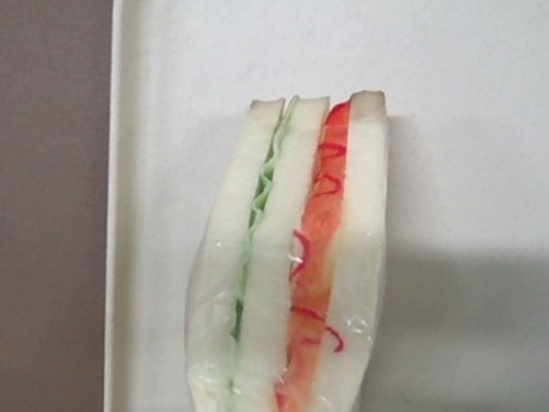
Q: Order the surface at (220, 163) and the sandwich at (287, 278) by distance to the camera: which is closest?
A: sandwich at (287, 278)
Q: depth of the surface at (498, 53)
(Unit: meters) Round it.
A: 0.21
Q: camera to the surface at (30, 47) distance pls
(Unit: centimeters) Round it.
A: 24
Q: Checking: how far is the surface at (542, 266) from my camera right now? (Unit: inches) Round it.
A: 8
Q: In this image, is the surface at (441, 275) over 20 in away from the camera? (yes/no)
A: No.
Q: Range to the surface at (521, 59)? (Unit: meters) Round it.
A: 0.21
